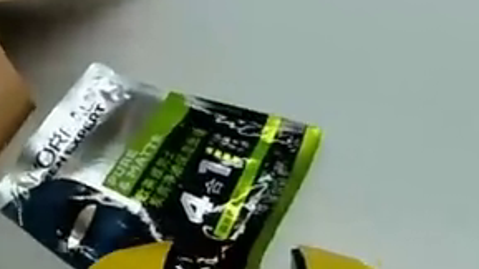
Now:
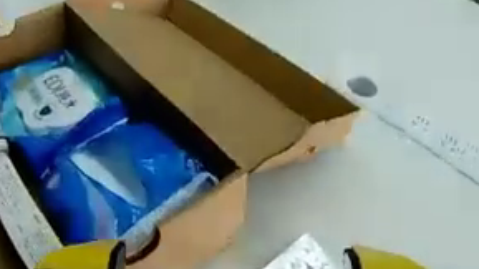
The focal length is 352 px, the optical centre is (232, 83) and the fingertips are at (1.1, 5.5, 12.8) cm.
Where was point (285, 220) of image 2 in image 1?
[78, 65]
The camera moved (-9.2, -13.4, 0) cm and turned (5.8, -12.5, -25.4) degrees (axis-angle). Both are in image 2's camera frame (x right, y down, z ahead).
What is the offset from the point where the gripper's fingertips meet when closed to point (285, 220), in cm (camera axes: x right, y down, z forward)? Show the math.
Same point in image 1: (78, 65)
Lens distortion: too large to triangulate
Estimated depth ≈ 26.9 cm
Right of the camera ≈ 4.3 cm
Down from the camera ≈ 11.1 cm
Offset = (right, down, depth) − fingertips = (4.3, 11.1, 26.9) − (1.1, 5.5, 12.8) = (3.2, 5.6, 14.1) cm
Would the fingertips close on that exact spot? no
